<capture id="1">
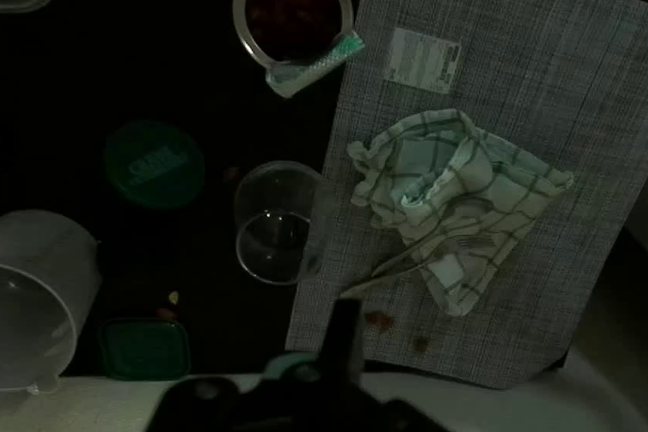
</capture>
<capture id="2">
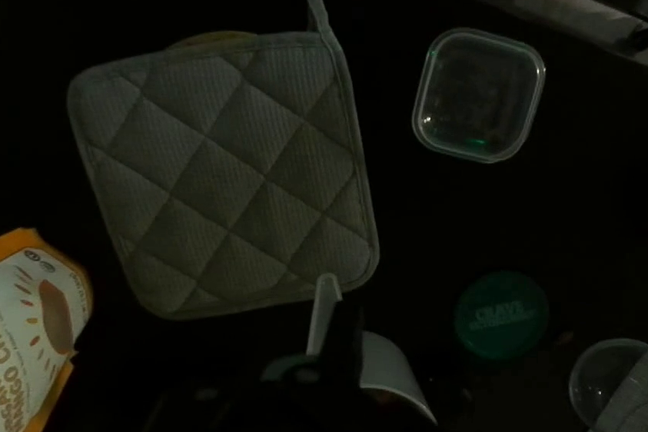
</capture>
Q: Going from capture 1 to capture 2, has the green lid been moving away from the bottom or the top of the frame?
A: The top.
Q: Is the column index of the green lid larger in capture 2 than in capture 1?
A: Yes.
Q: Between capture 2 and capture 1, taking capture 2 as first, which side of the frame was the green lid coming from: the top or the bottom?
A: The bottom.
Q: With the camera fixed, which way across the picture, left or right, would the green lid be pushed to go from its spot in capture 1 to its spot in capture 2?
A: Right.
